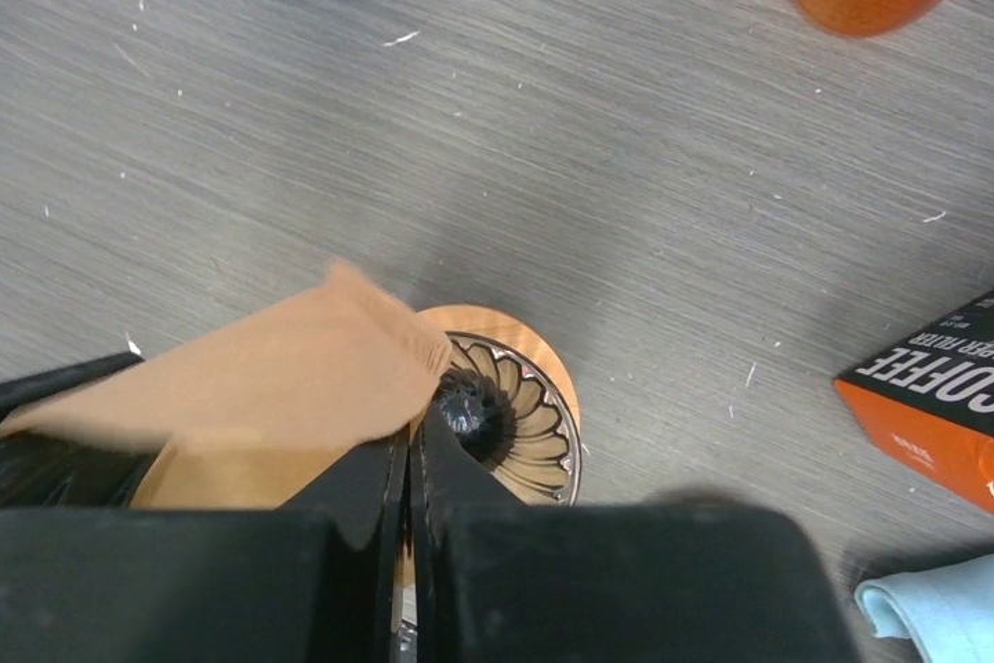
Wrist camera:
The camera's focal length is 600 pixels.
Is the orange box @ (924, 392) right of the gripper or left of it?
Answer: right
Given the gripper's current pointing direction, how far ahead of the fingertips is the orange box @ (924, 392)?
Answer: 0.09 m
